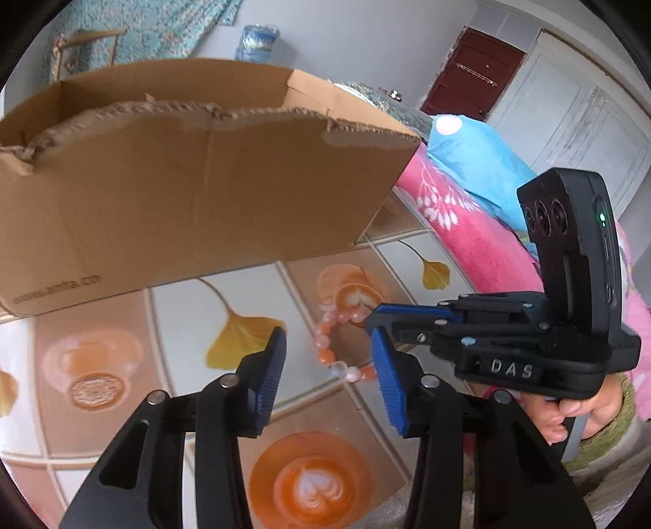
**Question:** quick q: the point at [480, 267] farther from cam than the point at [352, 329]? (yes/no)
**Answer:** Yes

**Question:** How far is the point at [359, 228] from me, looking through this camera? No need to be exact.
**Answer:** 20 cm

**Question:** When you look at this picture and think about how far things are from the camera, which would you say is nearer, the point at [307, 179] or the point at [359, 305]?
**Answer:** The point at [307, 179]

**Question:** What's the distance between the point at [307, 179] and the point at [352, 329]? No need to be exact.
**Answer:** 10 cm

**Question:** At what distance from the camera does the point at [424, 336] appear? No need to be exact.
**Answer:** 13 cm

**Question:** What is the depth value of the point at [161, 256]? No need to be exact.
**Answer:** 12 cm

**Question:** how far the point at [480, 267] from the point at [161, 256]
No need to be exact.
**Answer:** 37 cm

